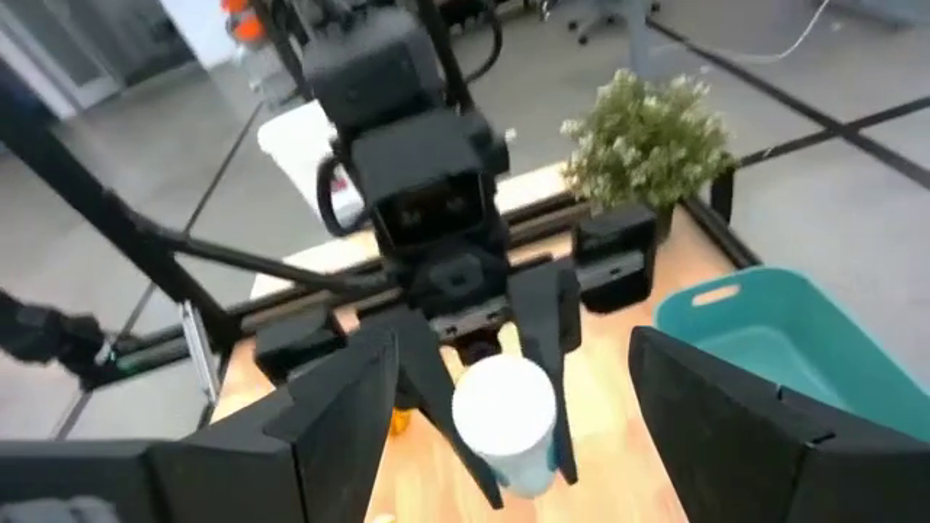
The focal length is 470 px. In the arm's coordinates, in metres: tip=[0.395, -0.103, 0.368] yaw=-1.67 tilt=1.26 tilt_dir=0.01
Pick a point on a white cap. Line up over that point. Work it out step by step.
White cap: at (504, 394)
Spot straight below the gripper: (527, 382)
Offset right in the picture ≈ -0.006 m
Offset up in the picture ≈ -0.003 m
Picture right, in the arm's axes = (cos(yaw), sin(yaw)) = (cos(-1.67), sin(-1.67)) = (-0.099, -0.995)
Picture up, in the arm's axes = (-sin(yaw), cos(yaw)) = (0.995, -0.099)
Move = offset right · picture right + offset up · picture up = -0.006 · (-0.099, -0.995) + (-0.003) · (0.995, -0.099) = (-0.002, 0.006) m
New position = tip + move = (0.395, -0.103) + (-0.002, 0.006) = (0.393, -0.097) m
Distance to move = √((-0.002)² + 0.006²) = 0.006 m
Already lined up (within 0.02 m)? 0.006 < 0.02, so yes
